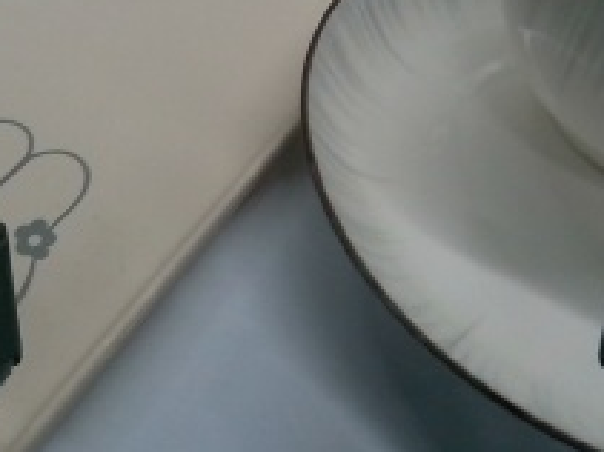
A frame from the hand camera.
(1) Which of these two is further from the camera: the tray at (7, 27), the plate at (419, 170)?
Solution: tray
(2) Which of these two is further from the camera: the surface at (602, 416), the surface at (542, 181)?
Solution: surface at (542, 181)
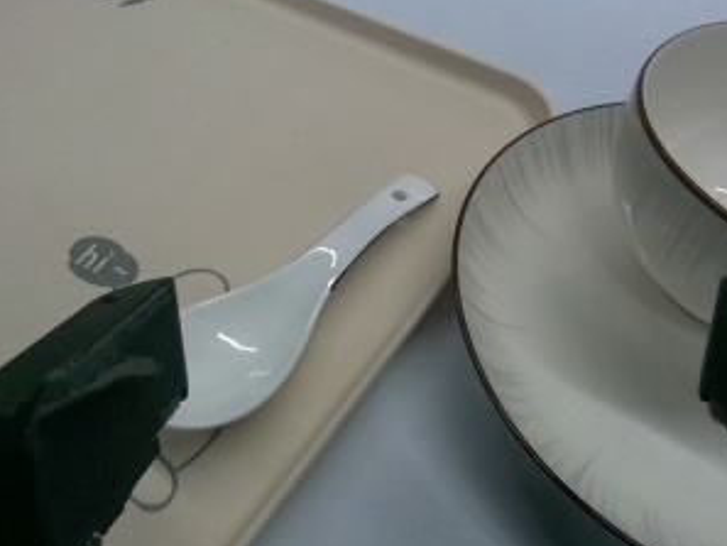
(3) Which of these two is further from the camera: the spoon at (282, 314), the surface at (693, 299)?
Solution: spoon at (282, 314)
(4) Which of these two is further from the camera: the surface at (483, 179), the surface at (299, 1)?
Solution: surface at (299, 1)
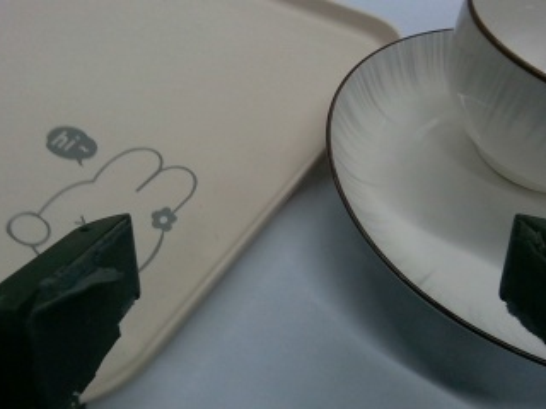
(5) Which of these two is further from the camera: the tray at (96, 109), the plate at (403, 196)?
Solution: tray
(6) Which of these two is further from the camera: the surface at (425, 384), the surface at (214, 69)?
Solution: surface at (214, 69)
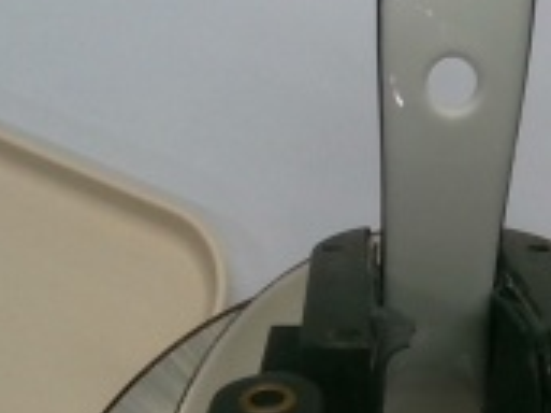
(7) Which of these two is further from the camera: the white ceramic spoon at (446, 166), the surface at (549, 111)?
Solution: surface at (549, 111)
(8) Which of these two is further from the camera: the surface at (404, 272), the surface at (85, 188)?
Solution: surface at (85, 188)
